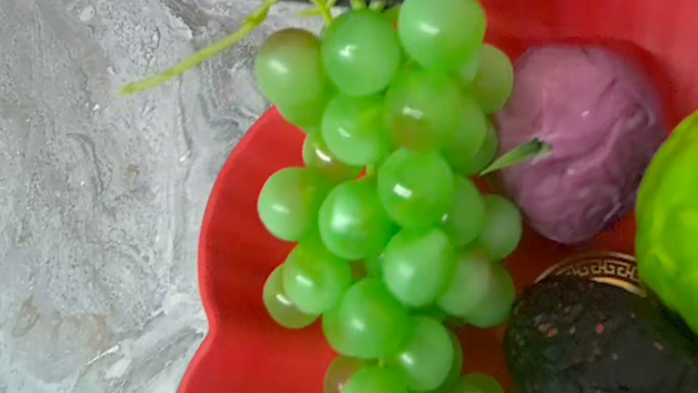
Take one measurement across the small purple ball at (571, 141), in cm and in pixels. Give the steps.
Actual size ≈ 5.2 cm
Opposite edges: (533, 226), (611, 52)
Size in the image = sqrt((611 - 533)^2 + (226 - 52)^2) = 191 px
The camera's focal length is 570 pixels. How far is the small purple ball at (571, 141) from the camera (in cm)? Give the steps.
Distance = focal length * actual size / size in the image = 570 * 5.2 / 191 = 15.5 cm
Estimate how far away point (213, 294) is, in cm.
17.7
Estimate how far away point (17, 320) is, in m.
0.258
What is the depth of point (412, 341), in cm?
15.0
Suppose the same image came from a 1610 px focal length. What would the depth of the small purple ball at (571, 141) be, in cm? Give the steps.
Distance = focal length * actual size / size in the image = 1610 * 5.2 / 191 = 43.8 cm
